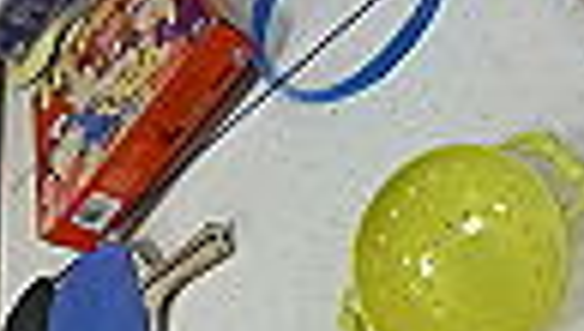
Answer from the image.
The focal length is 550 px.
1. Depth of the surface at (3,315) from the viewer? Answer in m. Round it.
About 0.75 m.
2. What depth does the camera see the surface at (532,321) at? Answer in m. Round it.
About 0.24 m.
3. Which has the lower depth value, the surface at (153,27) or the surface at (364,135)?
The surface at (364,135).
4. What depth would a depth sensor at the camera report for the surface at (243,237)? Answer in m. Round it.
About 0.46 m.
5. At what distance from the camera does the surface at (195,309) appear? Answer in m. Round it.
About 0.47 m.
6. So how far away from us is the surface at (183,183) in this picture? Answer in m. Round it.
About 0.55 m.
